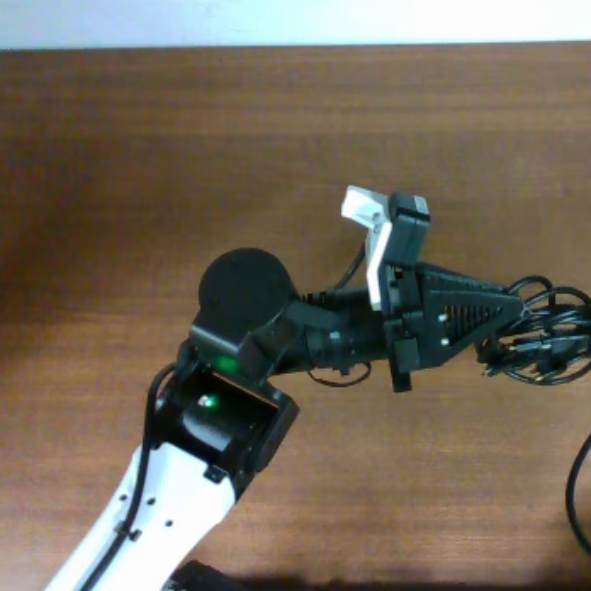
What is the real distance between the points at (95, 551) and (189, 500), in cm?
5.9
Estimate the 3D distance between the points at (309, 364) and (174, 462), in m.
0.11
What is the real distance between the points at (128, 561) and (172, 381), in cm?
12.8
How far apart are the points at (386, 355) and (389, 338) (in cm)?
4.1
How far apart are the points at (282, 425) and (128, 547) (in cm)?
12.5
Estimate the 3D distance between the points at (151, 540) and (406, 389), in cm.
18.8
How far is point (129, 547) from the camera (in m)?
0.46
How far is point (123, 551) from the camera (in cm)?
46.2
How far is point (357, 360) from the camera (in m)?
0.56
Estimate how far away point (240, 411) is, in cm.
52.3
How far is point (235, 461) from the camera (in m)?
0.50
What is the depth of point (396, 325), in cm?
51.3
